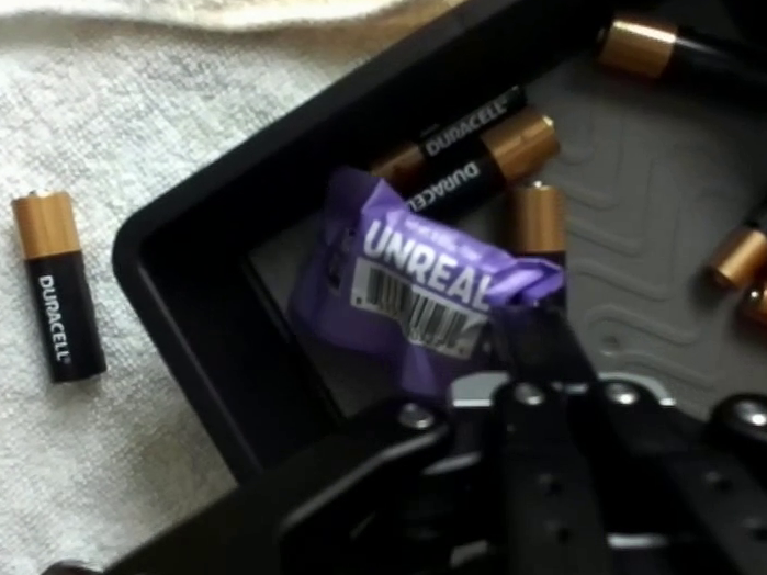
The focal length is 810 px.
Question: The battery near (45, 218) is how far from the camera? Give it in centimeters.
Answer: Roughly 20.0 centimeters from the viewpoint.

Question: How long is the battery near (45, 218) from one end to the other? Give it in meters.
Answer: Somewhere around 0.047 meters.

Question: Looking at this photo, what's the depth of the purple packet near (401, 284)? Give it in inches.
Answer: Roughly 6.9 inches from the viewpoint.

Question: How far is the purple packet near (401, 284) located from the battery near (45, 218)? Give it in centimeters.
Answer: Close to 9.3 centimeters.

